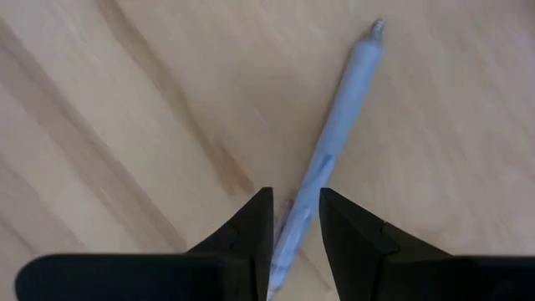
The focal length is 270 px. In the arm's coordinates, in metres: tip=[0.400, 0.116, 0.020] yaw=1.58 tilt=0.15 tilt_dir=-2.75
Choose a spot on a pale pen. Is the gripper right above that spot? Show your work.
Pale pen: pixel (330, 150)
Where the gripper would land: (293, 176)
Offset right in the image ≈ 0.017 m
Offset up in the image ≈ 0.015 m
Image right, in the arm's axes = (cos(yaw), sin(yaw)) = (cos(1.58), sin(1.58)) = (-0.009, 1.000)
Image up, in the arm's axes = (-sin(yaw), cos(yaw)) = (-1.000, -0.009)
Move = offset right · image right + offset up · image up = 0.017 · (-0.009, 1.000) + 0.015 · (-1.000, -0.009) = (-0.015, 0.017) m
New position = tip + move = (0.400, 0.116) + (-0.015, 0.017) = (0.385, 0.133) m
Distance to move = √((-0.015)² + 0.017²) = 0.023 m
Lined up (within 0.02 m)? 0.023 ≥ 0.02, so no
